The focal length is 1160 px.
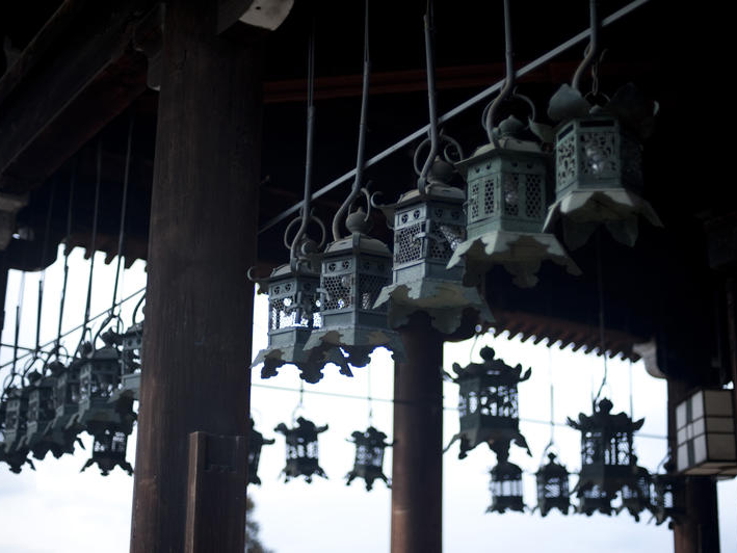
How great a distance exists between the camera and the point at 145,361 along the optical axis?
175 inches

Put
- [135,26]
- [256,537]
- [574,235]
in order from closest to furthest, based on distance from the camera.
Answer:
[574,235], [135,26], [256,537]

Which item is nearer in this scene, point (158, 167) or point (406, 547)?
point (158, 167)

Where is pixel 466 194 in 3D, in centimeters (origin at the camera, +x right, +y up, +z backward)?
(30, 25, -359)

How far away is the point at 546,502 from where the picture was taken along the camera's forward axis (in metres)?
9.48

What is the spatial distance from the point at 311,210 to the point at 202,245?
19.3 inches

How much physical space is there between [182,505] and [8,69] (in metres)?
3.98

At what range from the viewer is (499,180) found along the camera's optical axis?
10.6 feet

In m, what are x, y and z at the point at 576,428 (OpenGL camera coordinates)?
(1.51, -1.11, -8.40)

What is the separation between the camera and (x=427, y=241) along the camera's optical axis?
361 cm

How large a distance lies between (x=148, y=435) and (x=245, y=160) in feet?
3.78

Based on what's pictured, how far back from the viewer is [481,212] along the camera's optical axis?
3267 millimetres

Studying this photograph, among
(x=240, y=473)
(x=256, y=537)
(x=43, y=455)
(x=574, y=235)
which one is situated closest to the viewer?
(x=574, y=235)

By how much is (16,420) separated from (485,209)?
469 cm

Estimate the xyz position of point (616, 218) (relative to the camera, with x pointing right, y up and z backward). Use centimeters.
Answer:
(65, 15, -304)

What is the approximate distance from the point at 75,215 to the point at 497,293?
4.00m

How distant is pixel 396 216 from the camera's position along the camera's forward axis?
151 inches

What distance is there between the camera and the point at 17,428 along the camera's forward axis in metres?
7.05

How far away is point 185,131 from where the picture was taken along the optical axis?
4.59 meters

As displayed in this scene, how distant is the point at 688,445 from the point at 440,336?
221cm

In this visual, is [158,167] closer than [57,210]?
Yes

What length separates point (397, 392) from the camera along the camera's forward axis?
967cm

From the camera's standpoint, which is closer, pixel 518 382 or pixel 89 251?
pixel 518 382
